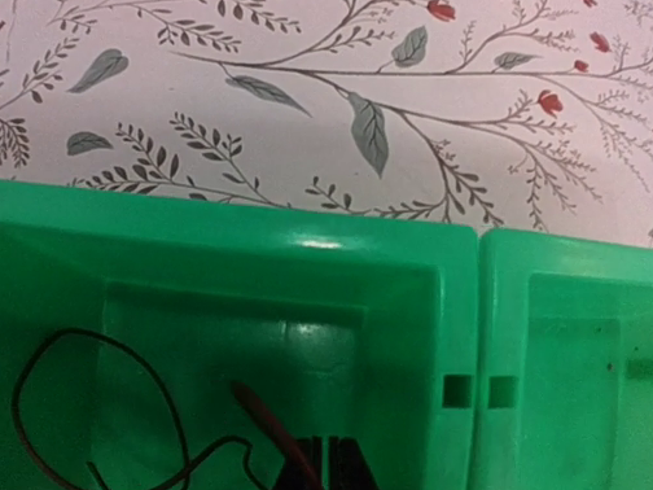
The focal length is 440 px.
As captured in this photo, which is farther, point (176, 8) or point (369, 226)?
point (176, 8)

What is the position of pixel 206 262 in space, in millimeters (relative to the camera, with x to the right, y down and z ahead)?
(-28, 4, 101)

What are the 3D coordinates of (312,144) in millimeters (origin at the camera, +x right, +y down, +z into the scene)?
(-6, -41, 178)

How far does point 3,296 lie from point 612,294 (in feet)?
0.530

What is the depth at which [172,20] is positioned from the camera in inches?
7.42

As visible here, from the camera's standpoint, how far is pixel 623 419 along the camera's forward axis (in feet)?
0.521

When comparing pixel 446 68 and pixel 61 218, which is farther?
pixel 446 68

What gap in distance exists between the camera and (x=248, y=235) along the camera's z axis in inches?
3.40

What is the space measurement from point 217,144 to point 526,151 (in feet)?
0.455

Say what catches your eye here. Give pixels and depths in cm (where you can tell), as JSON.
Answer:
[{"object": "thin dark cable", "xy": [95, 419]}, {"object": "green bin", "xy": [223, 231], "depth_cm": 8.6}]

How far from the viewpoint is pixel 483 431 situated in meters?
0.081

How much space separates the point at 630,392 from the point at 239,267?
180mm

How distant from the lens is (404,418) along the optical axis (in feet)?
0.319

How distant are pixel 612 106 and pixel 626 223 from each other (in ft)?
0.223

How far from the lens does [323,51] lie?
190 millimetres

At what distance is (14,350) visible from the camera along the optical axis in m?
0.094

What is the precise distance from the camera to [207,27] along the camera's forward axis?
189 millimetres

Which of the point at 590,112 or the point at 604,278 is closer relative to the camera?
the point at 604,278
